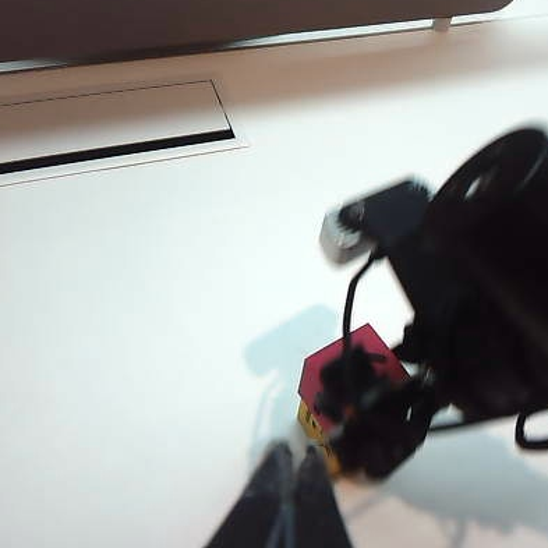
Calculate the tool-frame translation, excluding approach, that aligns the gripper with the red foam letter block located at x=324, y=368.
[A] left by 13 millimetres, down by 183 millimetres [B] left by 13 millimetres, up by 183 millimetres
A
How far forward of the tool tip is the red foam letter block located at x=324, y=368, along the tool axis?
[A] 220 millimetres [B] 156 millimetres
A
